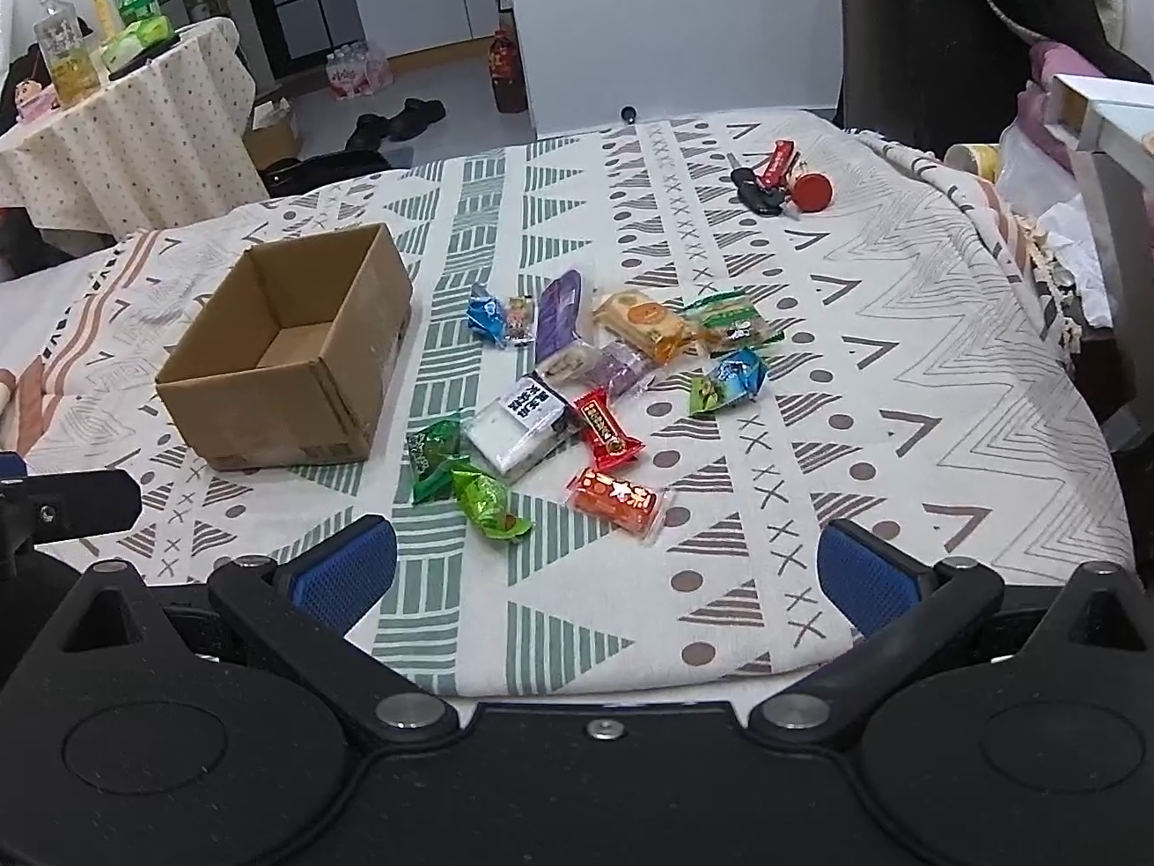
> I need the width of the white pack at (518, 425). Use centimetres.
I'd say 7.1cm.
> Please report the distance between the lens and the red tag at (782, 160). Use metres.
Estimated at 0.711m.
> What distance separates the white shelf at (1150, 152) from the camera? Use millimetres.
I'd say 261mm.
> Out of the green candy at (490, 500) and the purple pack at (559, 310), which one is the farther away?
The more distant is the purple pack.
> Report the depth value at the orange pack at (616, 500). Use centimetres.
Maybe 40.6cm.
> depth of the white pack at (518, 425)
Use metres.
Roughly 0.454m from the viewpoint.
